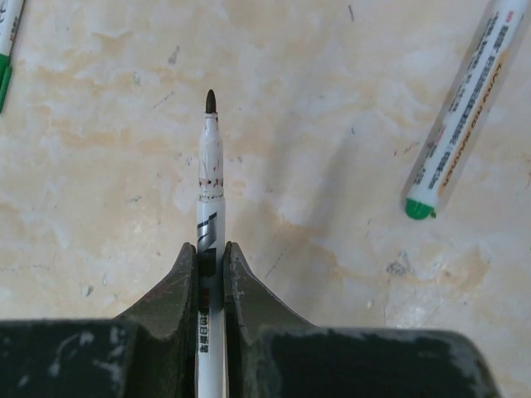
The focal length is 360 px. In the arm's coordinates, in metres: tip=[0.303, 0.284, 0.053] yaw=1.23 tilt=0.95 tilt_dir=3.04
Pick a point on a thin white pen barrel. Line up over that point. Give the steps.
Thin white pen barrel: pixel (482, 72)
Going straight down, the gripper lands at: (239, 244)
Error right in the picture ≈ 0.105 m
Error up in the picture ≈ 0.072 m
Picture right, in the arm's axes = (cos(yaw), sin(yaw)) = (cos(1.23), sin(1.23)) = (0.334, 0.942)
Picture up, in the arm's axes = (-sin(yaw), cos(yaw)) = (-0.942, 0.334)
Move = error right × picture right + error up × picture up = 0.105 × (0.334, 0.942) + 0.072 × (-0.942, 0.334) = (-0.033, 0.123) m
Target = tip + move = (0.303, 0.284) + (-0.033, 0.123) = (0.270, 0.407) m
Length of the move = √((-0.033)² + 0.123²) = 0.127 m
Lined up to begin with (within 0.02 m)? 0.127 ≥ 0.02, so no
